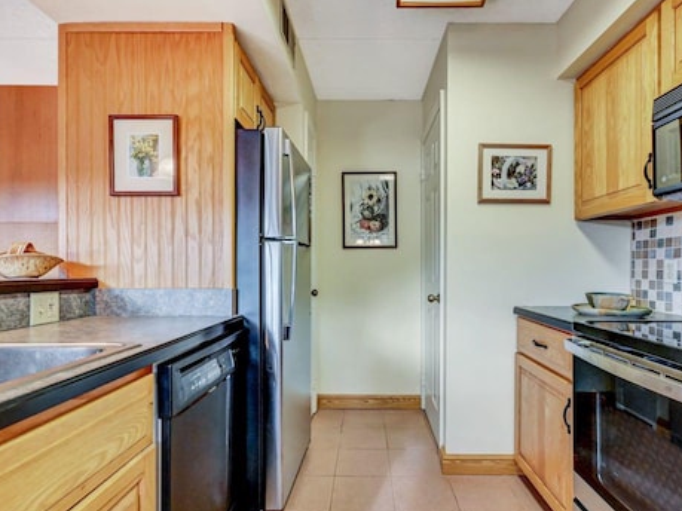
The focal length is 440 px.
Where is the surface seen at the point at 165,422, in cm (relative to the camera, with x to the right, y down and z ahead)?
(-48, 46, 125)

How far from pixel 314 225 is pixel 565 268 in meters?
1.80

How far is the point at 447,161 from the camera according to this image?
233 centimetres

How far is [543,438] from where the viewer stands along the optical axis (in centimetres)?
190

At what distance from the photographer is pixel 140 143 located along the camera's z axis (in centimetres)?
199

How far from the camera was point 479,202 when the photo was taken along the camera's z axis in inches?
90.5

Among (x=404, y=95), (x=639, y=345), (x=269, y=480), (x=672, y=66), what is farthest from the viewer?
(x=404, y=95)

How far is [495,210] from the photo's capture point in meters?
2.30

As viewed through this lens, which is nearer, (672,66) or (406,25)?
(672,66)

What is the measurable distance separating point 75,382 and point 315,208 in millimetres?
2609

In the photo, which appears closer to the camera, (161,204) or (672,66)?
(672,66)

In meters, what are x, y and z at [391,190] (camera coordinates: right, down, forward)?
(0.39, -0.49, 3.39)

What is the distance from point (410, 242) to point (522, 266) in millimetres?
1188

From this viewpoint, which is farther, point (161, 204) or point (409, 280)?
point (409, 280)

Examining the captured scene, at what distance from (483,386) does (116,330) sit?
1732 mm

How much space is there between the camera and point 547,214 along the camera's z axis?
2.28 meters

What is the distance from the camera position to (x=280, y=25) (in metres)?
2.14

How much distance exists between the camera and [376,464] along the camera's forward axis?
2438 millimetres

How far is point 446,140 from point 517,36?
650 millimetres

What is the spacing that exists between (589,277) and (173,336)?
6.59ft

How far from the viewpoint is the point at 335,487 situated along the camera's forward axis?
86.1 inches

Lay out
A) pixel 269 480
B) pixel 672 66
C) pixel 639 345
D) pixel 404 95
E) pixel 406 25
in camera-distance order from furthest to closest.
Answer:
pixel 404 95 → pixel 406 25 → pixel 269 480 → pixel 672 66 → pixel 639 345

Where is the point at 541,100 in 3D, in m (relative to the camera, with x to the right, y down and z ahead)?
(1.06, -0.82, 2.29)
